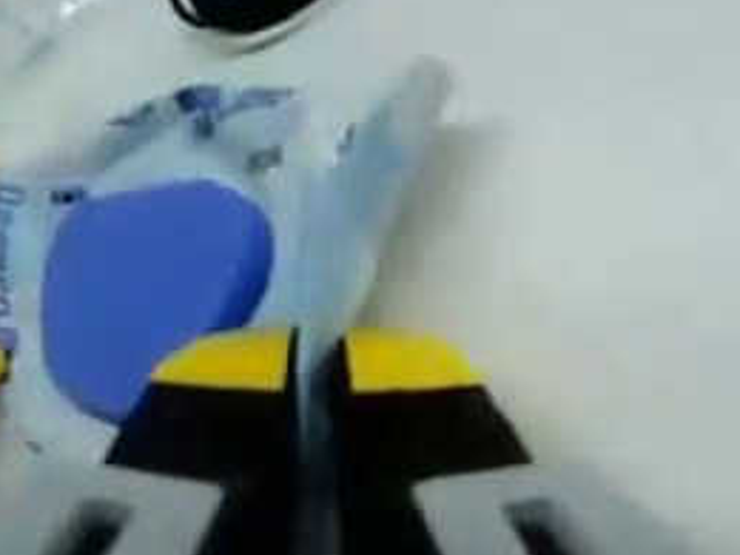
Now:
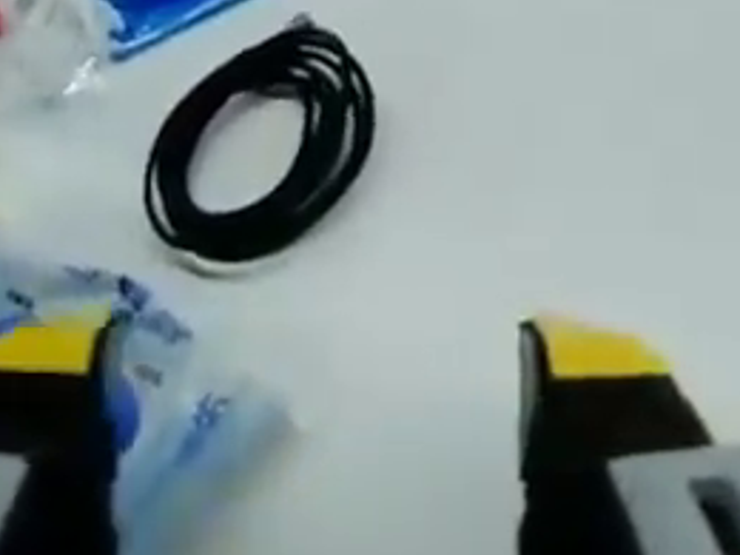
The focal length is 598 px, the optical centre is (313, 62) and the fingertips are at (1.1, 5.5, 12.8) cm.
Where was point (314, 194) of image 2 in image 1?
out of view
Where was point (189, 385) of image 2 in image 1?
[319, 131]
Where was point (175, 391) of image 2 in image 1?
[304, 149]
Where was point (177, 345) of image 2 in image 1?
[282, 105]
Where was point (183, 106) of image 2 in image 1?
out of view
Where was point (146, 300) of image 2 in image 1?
[218, 95]
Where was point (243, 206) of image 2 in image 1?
out of view
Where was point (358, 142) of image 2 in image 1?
out of view
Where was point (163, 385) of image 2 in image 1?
[286, 157]
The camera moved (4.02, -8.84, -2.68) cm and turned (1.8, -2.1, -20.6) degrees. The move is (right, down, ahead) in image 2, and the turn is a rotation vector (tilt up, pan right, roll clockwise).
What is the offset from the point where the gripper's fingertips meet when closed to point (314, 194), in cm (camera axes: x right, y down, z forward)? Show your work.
Match in image 1: out of view, so can't triangulate
Depth by eye ≈ 22.2 cm
Right of the camera = (x - centre x) × depth / focal length = (314 - 313) × 22.2 / 598 = 0.0 cm
Down from the camera = (y - centre y) × depth / focal length = (194 - 62) × 22.2 / 598 = 4.9 cm
From the fingertips = (right, down, depth) - fingertips = (0.0, 4.9, 22.2) - (1.1, 5.5, 12.8) = (-1.1, -0.6, 9.4) cm
Would the fingertips close on that exact spot? no
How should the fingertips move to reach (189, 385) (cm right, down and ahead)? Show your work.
Match in image 1: (319, 131)
Lens distortion: too large to triangulate
Depth by eye ≈ 17.7 cm
Right of the camera ≈ -4.2 cm
Down from the camera ≈ 10.9 cm
From the fingertips = (right, down, depth) - fingertips = (-4.2, 10.9, 17.7) - (1.1, 5.5, 12.8) = (-5.3, 5.4, 4.9) cm
Would the fingertips close on that exact spot? no
